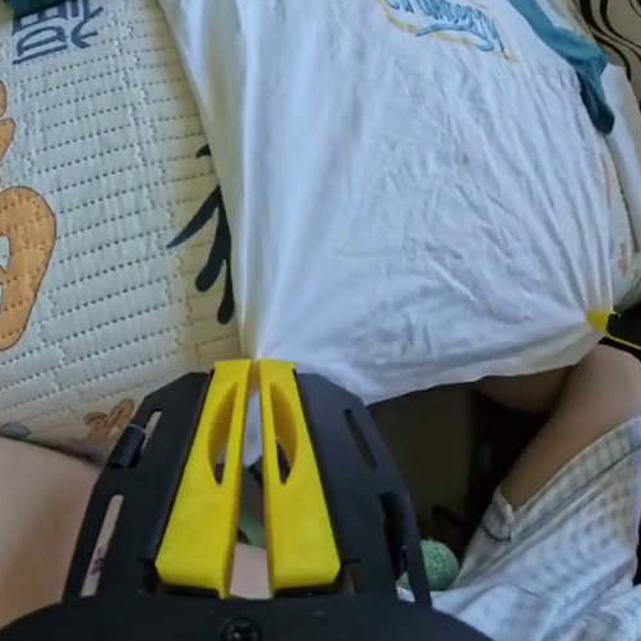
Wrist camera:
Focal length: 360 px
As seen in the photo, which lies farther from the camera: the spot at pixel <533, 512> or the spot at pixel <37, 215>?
The spot at pixel <533, 512>.
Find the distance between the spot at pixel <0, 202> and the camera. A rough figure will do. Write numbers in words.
Fourteen centimetres.
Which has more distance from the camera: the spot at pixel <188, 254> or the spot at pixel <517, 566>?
The spot at pixel <517, 566>.
